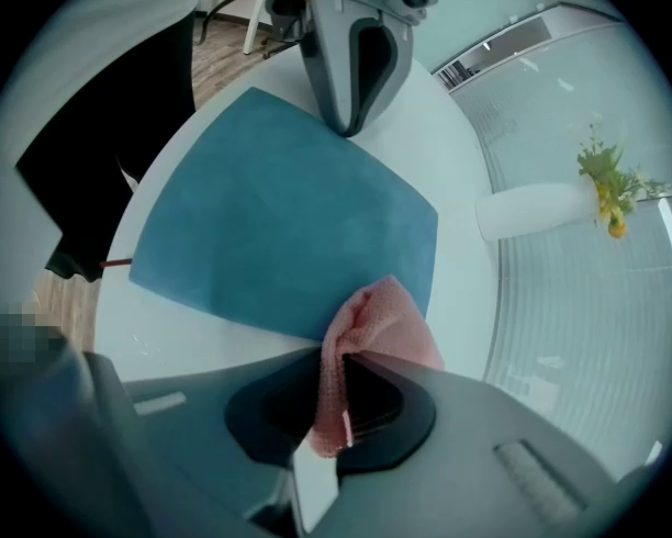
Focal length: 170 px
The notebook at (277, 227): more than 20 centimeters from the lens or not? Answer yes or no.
No
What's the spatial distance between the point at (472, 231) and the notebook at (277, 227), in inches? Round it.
13 inches
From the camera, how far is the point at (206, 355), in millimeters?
80 millimeters
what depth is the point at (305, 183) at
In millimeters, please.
100 millimeters
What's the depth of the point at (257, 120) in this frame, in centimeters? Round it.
8 centimeters
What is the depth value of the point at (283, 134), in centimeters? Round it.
9 centimeters
